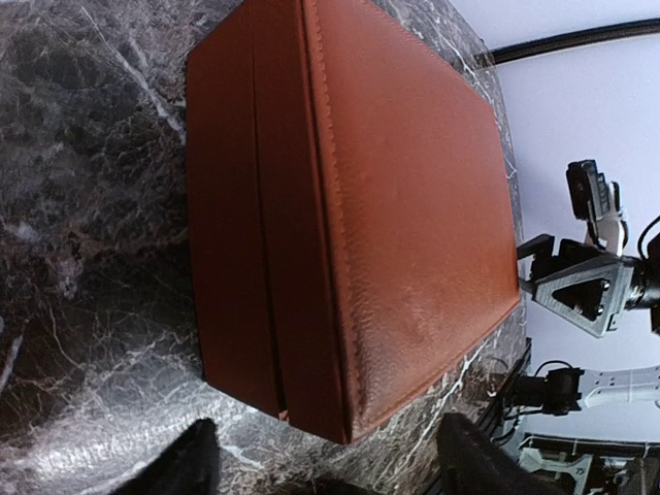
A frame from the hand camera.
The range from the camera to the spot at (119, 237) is 13.4cm.
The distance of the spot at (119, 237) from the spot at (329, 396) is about 10.7cm.
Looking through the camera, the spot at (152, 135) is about 14.6cm away.
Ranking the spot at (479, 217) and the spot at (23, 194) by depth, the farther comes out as the spot at (479, 217).
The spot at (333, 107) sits 10.4cm from the camera.
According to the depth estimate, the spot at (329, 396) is 10.2cm from the camera.
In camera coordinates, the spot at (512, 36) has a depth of 65.8cm.
